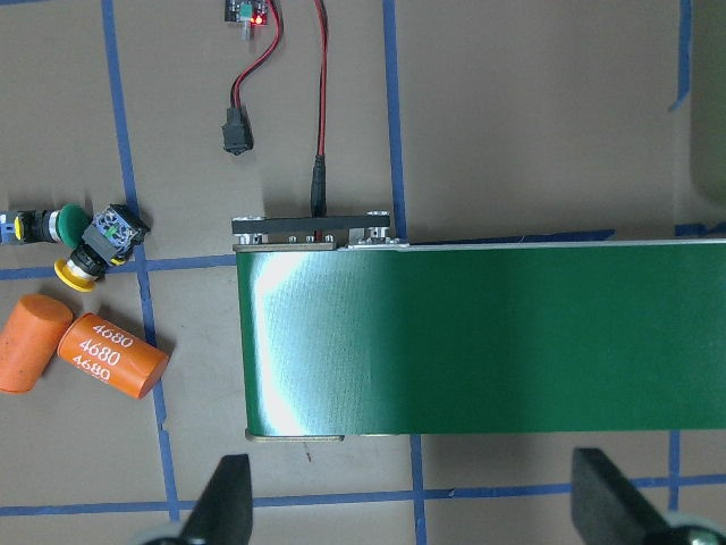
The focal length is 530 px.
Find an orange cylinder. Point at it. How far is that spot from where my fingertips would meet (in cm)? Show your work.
Where the fingertips would meet: at (407, 463), depth ≈ 16.0 cm
Orange cylinder: at (104, 351), depth ≈ 45.7 cm
Forward = object depth − fingertip depth = 45.7 − 16.0 = 29.7 cm
Right of the fingertips ≈ -24.0 cm
Down from the fingertips ≈ 0.9 cm
Straight-line distance = √(forward² + right² + down²) = √(29.7² + (-24.0)² + 0.9²) = 38.2 cm
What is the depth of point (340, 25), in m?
0.45
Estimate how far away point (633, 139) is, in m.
0.45
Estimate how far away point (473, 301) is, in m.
0.40
